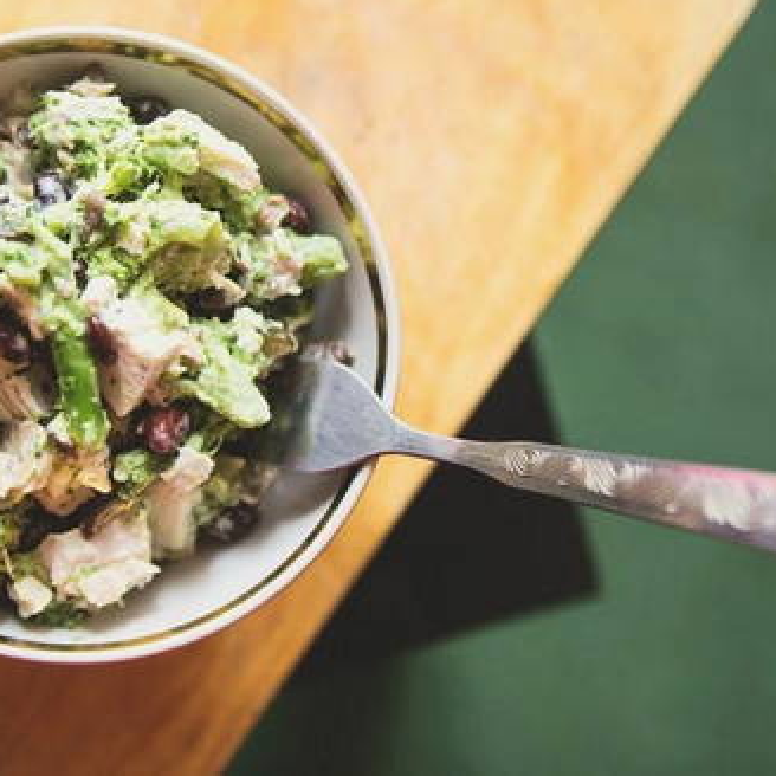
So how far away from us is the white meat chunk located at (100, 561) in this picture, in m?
It's 0.429 meters away.
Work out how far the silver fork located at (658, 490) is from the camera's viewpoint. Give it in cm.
It's 37.7 centimeters away.
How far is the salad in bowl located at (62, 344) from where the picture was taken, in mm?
Roughly 414 millimeters.
